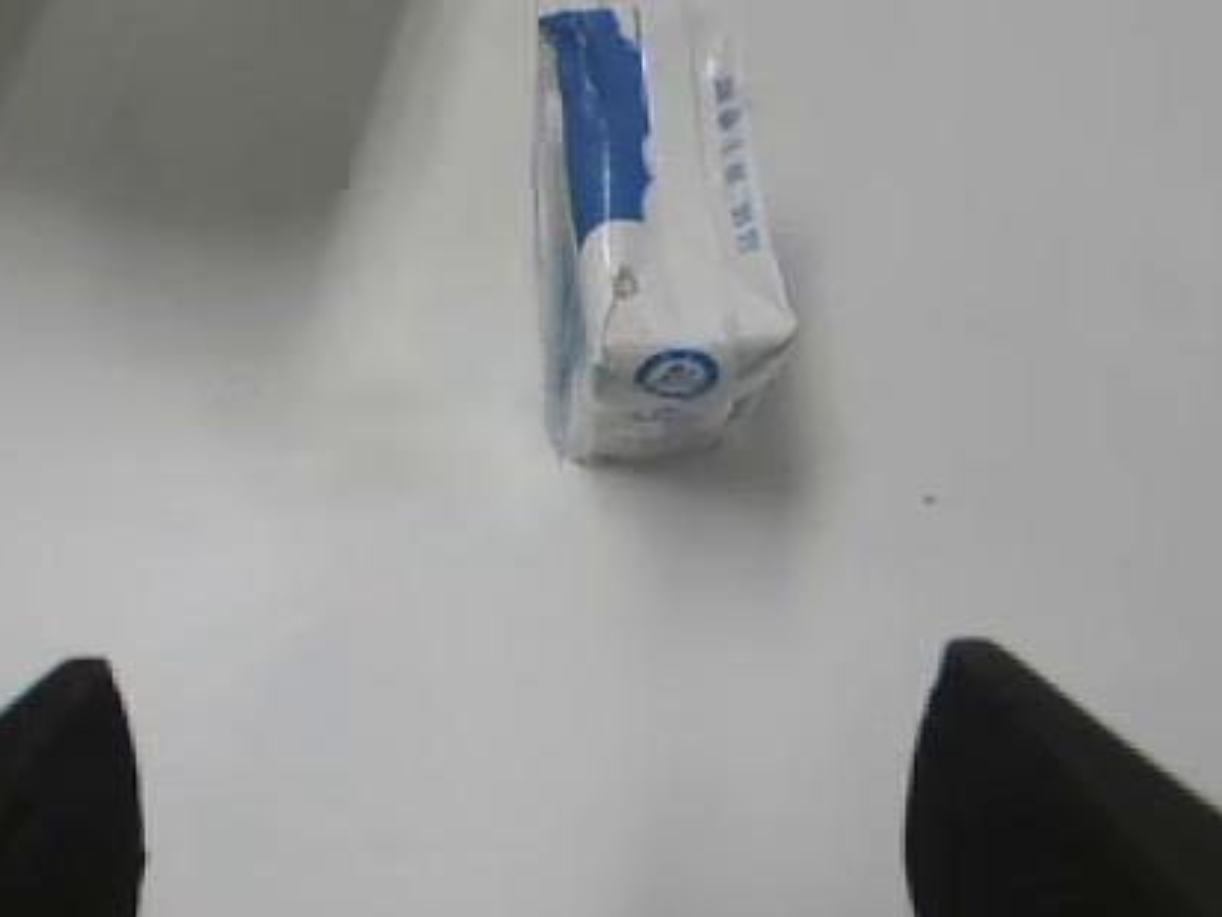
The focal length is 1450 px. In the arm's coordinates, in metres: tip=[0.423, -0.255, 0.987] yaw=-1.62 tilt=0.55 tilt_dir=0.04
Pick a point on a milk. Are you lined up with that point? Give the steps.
Milk: pixel (655, 226)
Spot straight below the gripper: (562, 691)
Offset right in the image ≈ 0.017 m
Offset up in the image ≈ 0.078 m
Image right, in the arm's axes = (cos(yaw), sin(yaw)) = (cos(-1.62), sin(-1.62)) = (-0.049, -0.999)
Image up, in the arm's axes = (-sin(yaw), cos(yaw)) = (0.999, -0.049)
Move = offset right · image right + offset up · image up = 0.017 · (-0.049, -0.999) + 0.078 · (0.999, -0.049) = (0.077, -0.021) m
Target = tip + move = (0.423, -0.255) + (0.077, -0.021) = (0.500, -0.276) m
Length of the move = √(0.077² + (-0.021)²) = 0.080 m
Lined up (within 0.02 m)? 0.080 ≥ 0.02, so no
